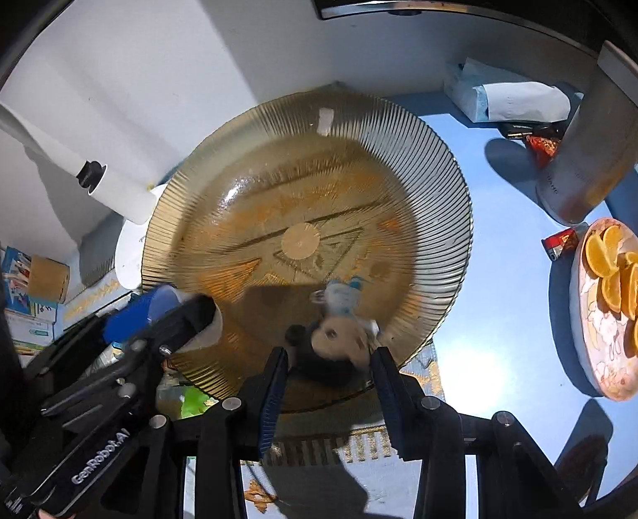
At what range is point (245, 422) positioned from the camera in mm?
66

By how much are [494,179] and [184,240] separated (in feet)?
1.073

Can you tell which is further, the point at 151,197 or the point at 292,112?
the point at 151,197

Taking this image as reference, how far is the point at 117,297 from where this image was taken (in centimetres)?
30.4

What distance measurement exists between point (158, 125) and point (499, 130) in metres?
0.428

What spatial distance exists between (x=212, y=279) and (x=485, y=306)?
0.256 m

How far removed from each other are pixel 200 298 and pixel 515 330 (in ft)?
0.758

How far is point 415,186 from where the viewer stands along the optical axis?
208 millimetres

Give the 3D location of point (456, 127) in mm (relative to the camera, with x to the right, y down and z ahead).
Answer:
(160, -163, 247)

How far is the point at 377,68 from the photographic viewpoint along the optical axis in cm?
24.7

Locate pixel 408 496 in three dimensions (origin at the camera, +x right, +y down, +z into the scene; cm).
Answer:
(7.4, 19.4, 13.5)

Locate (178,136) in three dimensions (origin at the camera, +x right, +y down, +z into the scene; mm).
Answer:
(-191, -173, 285)

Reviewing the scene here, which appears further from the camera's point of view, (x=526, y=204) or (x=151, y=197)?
(x=151, y=197)

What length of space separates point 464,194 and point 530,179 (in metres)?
0.162

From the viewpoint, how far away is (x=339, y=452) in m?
0.167

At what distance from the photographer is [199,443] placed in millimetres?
52

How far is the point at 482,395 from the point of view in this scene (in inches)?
6.01

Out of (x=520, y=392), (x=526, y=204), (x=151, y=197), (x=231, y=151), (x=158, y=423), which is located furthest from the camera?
(x=151, y=197)

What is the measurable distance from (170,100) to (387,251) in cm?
30.7

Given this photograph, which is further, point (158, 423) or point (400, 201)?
point (400, 201)

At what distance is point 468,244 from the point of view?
5.00 inches

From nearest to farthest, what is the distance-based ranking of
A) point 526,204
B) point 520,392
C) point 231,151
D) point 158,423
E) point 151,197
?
1. point 158,423
2. point 520,392
3. point 526,204
4. point 231,151
5. point 151,197

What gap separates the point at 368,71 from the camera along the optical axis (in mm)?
251
